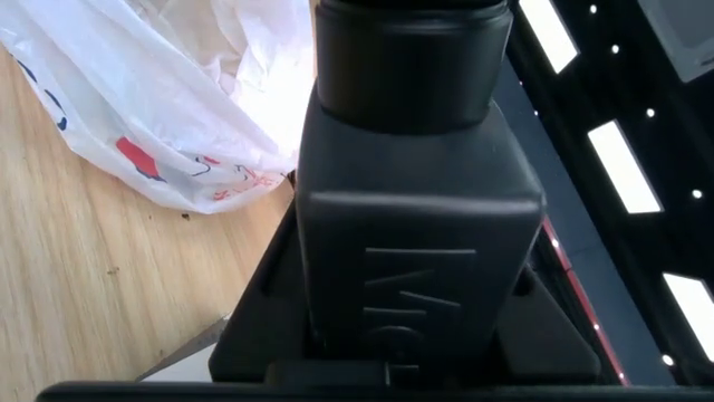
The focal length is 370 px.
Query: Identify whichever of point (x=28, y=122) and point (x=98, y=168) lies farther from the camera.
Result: Looks like point (x=98, y=168).
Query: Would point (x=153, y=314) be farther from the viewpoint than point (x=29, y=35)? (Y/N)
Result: Y
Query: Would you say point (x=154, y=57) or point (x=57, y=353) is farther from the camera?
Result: That would be point (x=154, y=57).
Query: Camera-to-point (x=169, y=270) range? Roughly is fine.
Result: I'd say 17 centimeters.
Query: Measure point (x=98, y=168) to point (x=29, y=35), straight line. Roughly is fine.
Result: I get 6 centimeters.
